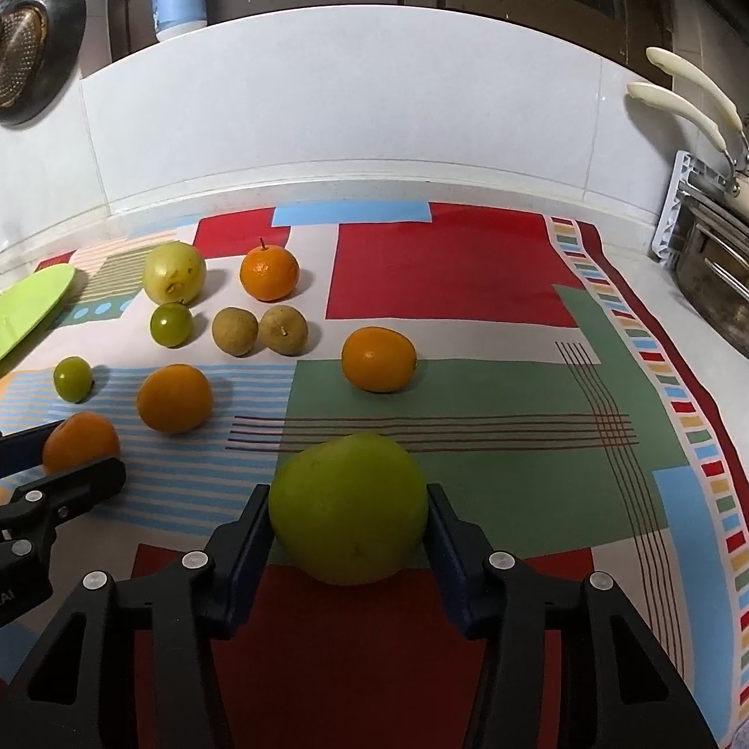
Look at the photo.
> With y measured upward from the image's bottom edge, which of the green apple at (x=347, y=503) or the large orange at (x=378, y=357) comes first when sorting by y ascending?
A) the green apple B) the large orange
A
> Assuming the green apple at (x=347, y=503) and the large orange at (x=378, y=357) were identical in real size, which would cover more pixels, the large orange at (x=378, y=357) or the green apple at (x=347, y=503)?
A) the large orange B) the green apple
B
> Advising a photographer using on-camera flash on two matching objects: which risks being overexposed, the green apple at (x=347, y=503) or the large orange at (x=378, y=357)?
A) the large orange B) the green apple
B
